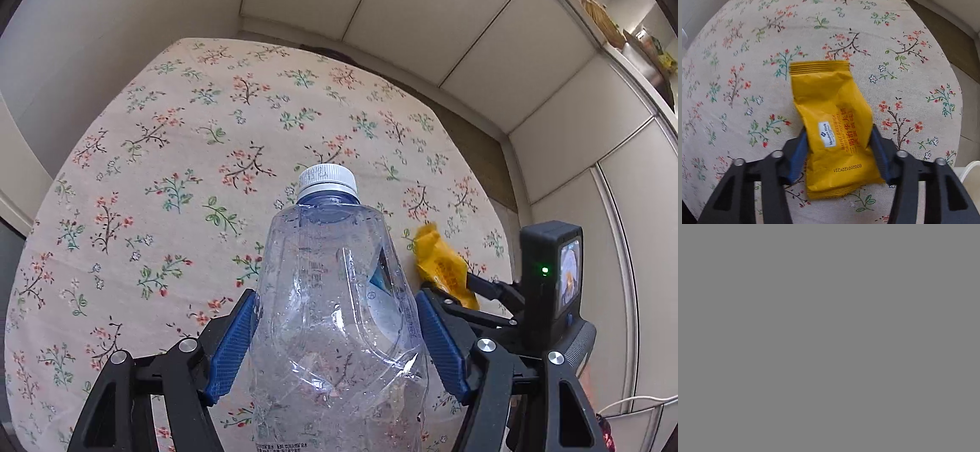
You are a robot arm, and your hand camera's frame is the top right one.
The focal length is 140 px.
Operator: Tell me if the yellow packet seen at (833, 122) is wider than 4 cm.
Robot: yes
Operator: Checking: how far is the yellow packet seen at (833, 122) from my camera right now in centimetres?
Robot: 11.5
